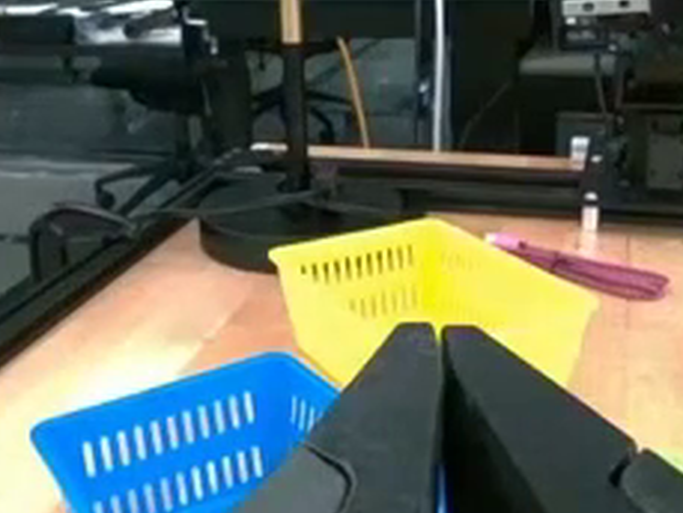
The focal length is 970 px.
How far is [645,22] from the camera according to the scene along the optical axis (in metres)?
0.563

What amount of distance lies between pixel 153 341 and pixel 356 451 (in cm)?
51.0

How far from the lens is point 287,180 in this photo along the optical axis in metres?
0.718

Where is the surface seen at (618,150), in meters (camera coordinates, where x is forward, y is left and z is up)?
(0.786, -0.227, 0.088)

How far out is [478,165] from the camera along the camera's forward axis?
837mm

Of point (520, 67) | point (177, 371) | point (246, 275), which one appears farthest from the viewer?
point (520, 67)

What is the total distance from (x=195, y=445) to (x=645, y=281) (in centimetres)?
33.8

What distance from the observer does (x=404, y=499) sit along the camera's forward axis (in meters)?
0.066

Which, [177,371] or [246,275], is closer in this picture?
[177,371]

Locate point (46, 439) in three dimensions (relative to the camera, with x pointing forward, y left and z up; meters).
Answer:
(0.367, 0.111, -0.068)

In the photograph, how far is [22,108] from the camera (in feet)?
13.750

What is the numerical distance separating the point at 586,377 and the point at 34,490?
0.918 ft

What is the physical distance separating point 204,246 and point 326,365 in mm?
218

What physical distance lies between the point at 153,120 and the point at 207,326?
351.8 centimetres

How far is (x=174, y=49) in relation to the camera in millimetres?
2381

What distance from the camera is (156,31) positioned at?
92.30 inches

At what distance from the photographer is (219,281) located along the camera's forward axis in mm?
651

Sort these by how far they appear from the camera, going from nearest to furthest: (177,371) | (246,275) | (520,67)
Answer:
(177,371), (246,275), (520,67)

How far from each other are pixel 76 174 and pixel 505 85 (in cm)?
329.7

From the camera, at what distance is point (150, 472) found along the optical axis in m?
0.399

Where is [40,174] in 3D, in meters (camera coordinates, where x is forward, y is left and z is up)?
(4.148, 1.296, 0.358)
